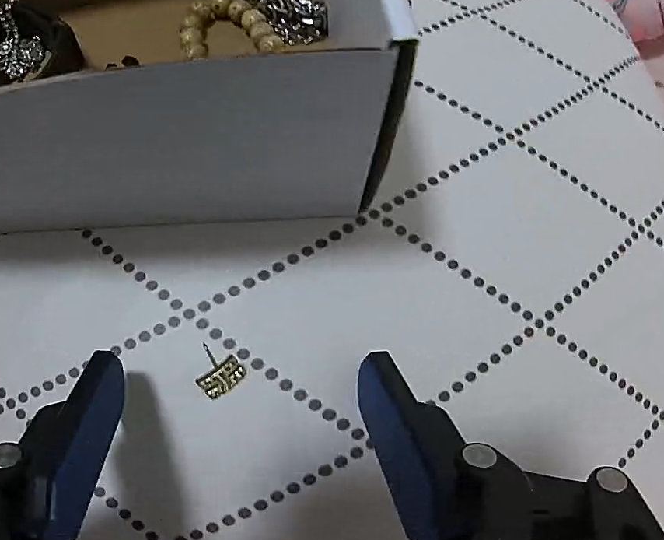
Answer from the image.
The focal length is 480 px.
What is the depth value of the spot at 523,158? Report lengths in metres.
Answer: 0.160 metres
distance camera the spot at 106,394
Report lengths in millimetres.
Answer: 98 millimetres
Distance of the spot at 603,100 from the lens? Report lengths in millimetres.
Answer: 175 millimetres
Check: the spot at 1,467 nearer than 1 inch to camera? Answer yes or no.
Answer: No
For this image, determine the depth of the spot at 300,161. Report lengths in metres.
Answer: 0.114 metres
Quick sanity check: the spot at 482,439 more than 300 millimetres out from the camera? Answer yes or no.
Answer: No
